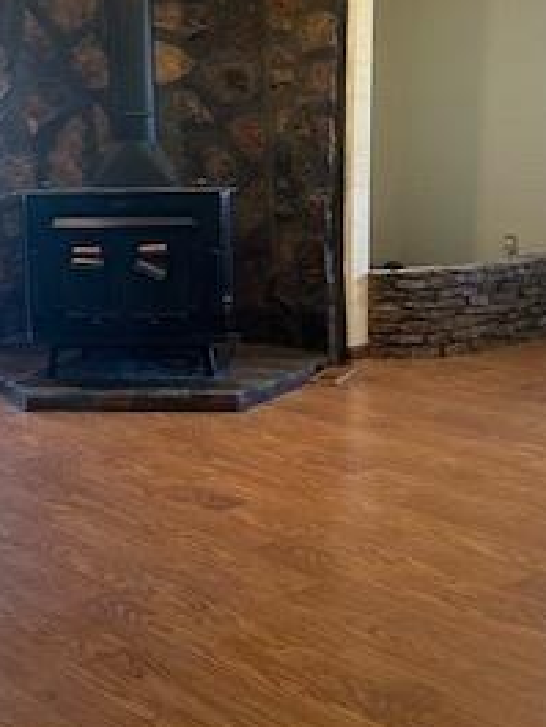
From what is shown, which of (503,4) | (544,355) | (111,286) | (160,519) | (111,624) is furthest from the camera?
(503,4)

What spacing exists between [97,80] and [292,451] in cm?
249

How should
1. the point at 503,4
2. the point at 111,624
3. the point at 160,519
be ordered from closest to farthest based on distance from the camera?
the point at 111,624 → the point at 160,519 → the point at 503,4

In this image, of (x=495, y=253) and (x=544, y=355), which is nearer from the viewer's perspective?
(x=544, y=355)

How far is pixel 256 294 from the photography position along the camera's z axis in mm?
5820

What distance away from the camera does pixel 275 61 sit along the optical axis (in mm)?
5603

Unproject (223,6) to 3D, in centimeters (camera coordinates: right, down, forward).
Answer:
(-25, -179, 563)

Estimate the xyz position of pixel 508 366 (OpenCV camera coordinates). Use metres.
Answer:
(1.13, 0.01, 5.61)

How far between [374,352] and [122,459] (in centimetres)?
208

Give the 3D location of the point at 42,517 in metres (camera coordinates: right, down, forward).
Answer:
(-0.70, 0.46, 3.40)

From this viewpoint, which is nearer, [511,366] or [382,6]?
[511,366]

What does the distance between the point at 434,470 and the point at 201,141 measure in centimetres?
255

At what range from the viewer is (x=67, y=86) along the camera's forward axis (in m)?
5.60

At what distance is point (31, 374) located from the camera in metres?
5.02

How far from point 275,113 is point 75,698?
3.87 metres

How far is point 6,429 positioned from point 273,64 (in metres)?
2.36

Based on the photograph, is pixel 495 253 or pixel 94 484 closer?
pixel 94 484

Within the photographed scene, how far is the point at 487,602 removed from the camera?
282 centimetres

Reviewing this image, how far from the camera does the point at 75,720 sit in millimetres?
2228

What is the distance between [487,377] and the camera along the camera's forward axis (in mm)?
5371

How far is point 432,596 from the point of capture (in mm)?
2855

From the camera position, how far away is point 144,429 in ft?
14.5

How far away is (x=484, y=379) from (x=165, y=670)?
124 inches
